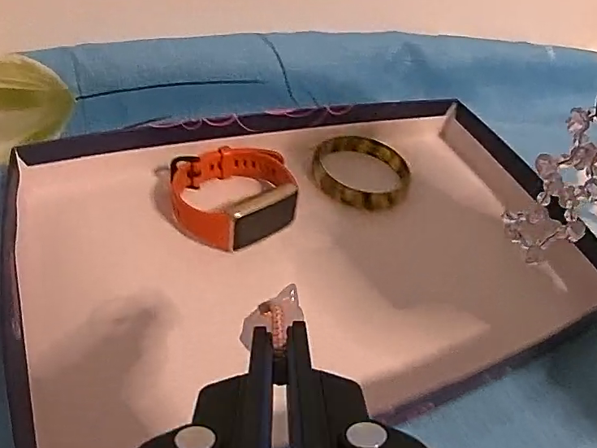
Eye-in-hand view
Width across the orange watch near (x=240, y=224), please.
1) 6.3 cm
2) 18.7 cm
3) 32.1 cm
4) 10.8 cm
1)

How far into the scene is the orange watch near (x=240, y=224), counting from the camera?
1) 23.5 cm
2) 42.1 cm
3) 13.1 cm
1)

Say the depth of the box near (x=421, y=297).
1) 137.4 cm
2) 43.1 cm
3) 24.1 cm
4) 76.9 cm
3)

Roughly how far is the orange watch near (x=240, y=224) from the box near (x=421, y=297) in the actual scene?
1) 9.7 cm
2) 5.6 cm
1)

